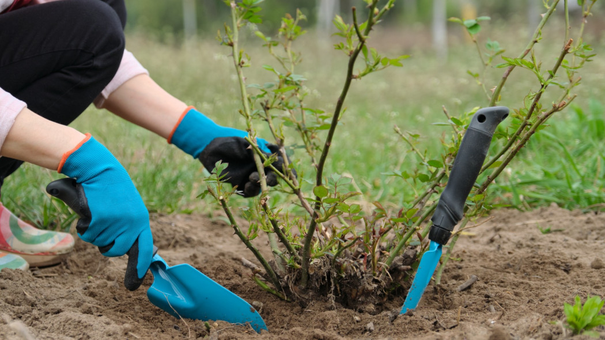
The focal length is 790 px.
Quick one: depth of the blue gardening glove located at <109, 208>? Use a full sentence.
The blue gardening glove located at <109, 208> is at a depth of 91.5cm.
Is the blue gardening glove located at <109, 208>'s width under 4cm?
No.
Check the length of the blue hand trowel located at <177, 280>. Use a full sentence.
Physically, the blue hand trowel located at <177, 280> is about 30.6cm in length.
